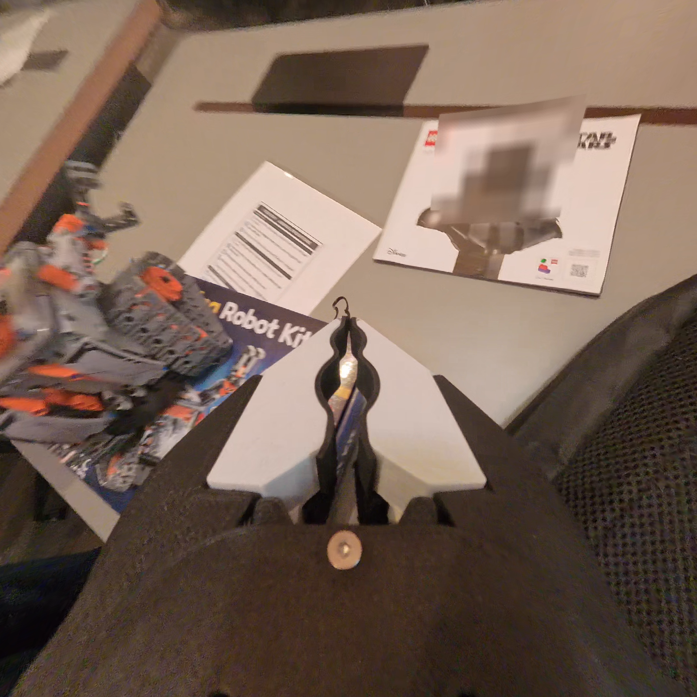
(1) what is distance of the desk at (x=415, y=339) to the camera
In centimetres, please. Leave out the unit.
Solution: 27.4
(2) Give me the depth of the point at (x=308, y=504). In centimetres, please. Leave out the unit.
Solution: 21.3
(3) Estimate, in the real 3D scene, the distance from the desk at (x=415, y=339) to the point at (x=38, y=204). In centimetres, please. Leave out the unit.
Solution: 67.1
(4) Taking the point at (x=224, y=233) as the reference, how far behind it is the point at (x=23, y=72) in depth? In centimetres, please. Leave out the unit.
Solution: 19.2
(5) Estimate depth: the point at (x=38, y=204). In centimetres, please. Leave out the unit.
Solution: 49.5
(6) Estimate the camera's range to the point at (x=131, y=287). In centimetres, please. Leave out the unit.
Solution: 21.0
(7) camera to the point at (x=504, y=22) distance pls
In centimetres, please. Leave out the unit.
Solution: 34.1
